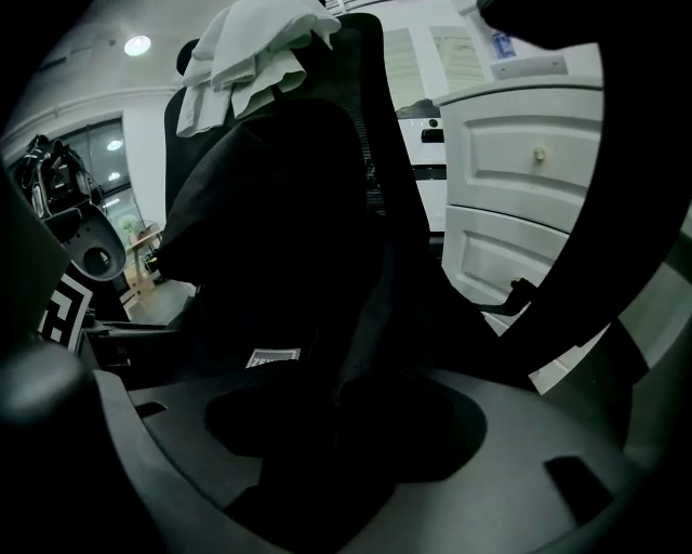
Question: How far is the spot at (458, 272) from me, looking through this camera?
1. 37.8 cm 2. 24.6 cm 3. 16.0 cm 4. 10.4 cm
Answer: 1

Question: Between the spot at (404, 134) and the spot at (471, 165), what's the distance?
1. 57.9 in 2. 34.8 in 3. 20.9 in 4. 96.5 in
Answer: 2

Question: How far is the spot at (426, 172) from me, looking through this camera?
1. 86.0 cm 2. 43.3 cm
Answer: 1

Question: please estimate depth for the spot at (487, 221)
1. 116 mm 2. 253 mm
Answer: 2

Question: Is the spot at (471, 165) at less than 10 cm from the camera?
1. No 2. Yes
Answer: 1

